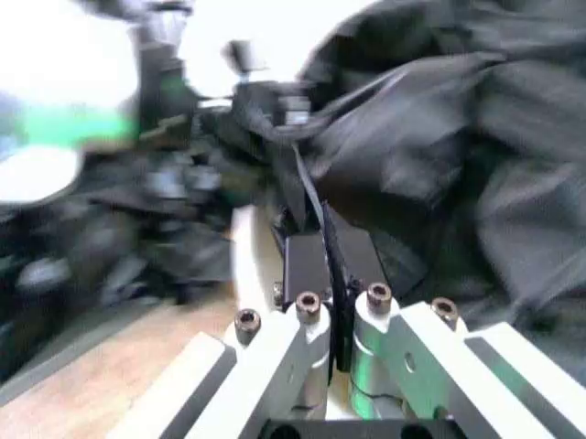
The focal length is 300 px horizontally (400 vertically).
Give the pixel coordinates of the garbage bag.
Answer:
(439, 137)

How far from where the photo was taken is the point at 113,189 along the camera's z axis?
0.62m

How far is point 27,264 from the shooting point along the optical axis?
570mm

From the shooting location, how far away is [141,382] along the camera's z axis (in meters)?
0.57

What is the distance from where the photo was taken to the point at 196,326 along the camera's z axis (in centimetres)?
65.0

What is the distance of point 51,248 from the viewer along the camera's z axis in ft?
1.91
